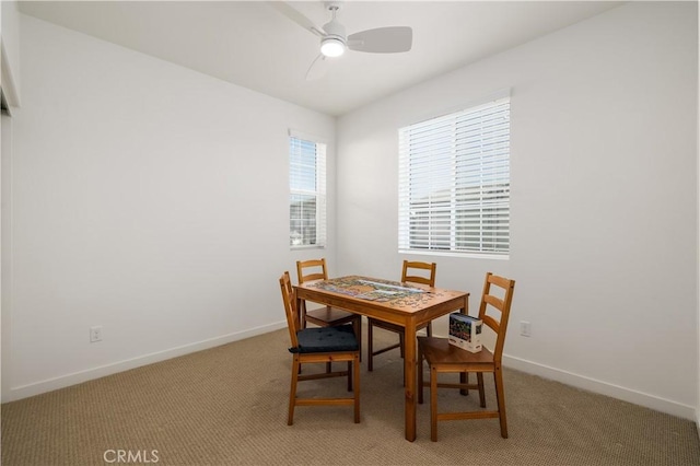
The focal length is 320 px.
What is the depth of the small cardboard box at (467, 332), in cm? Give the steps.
Opposite edges: (465, 314), (465, 350)
Physical size ≈ 22.0 cm
Apparent size = 350 - 314 = 36 px
Depth = focal length × physical size / apparent size = 320 × 22.0 / 36 = 195.6 cm
